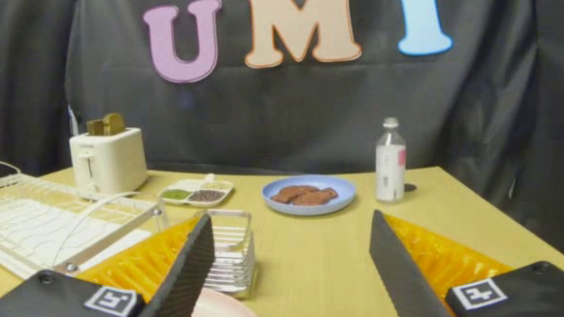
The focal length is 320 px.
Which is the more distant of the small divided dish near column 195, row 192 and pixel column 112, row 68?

Pixel column 112, row 68

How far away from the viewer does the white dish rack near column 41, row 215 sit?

~50.2 cm

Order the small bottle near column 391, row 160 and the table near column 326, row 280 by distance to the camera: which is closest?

The table

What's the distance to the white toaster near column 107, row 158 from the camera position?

~63.5 cm

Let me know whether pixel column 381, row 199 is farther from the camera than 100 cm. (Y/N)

N

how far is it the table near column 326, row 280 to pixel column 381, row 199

~27.4 cm

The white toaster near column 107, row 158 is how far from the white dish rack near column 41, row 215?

~22.2 cm

